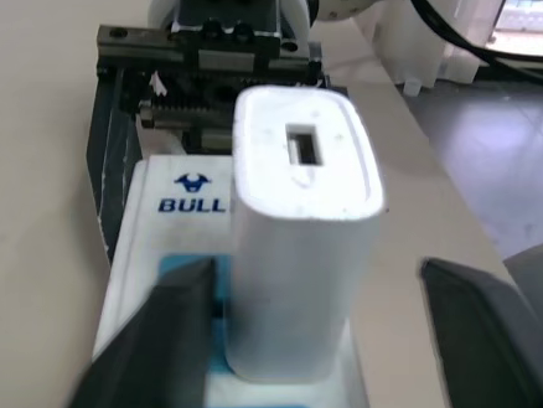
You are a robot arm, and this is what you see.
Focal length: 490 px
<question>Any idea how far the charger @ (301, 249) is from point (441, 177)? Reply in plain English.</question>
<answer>The 3D distance between the charger @ (301, 249) and point (441, 177) comes to 16.5 centimeters.</answer>
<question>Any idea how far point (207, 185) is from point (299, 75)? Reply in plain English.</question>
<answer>The 3D distance between point (207, 185) and point (299, 75) comes to 5.5 centimeters.</answer>
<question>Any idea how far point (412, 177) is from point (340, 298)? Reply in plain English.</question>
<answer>The 3D distance between point (412, 177) and point (340, 298) comes to 15.0 centimeters.</answer>
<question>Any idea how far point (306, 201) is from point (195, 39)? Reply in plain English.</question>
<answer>The 3D distance between point (306, 201) and point (195, 39) comes to 10.6 centimeters.</answer>
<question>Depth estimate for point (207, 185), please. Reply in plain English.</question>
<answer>The distance between the lens and point (207, 185) is 15.4 centimeters.</answer>
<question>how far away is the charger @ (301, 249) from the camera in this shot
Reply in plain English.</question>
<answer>In this image, the depth of the charger @ (301, 249) is roughly 8.2 centimeters.</answer>
